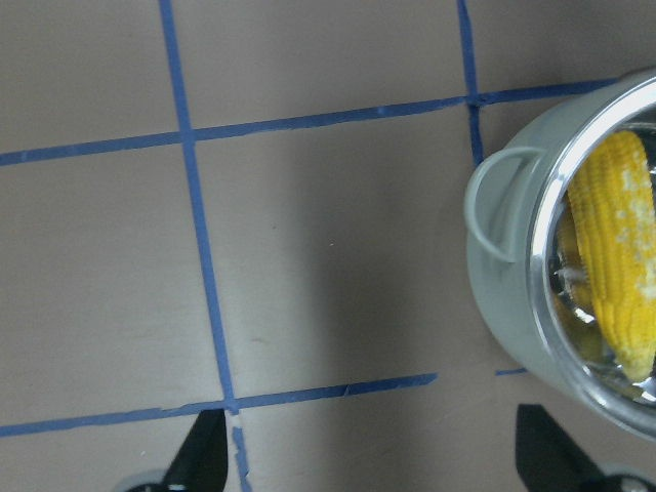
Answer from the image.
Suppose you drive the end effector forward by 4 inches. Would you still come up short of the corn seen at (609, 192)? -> yep
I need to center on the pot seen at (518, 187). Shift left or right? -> right
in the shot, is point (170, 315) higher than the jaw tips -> yep
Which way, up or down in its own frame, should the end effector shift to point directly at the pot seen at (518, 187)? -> up
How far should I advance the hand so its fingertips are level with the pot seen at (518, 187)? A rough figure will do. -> 6 inches
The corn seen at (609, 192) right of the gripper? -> yep
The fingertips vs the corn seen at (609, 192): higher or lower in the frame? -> lower
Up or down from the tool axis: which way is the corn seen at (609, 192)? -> up
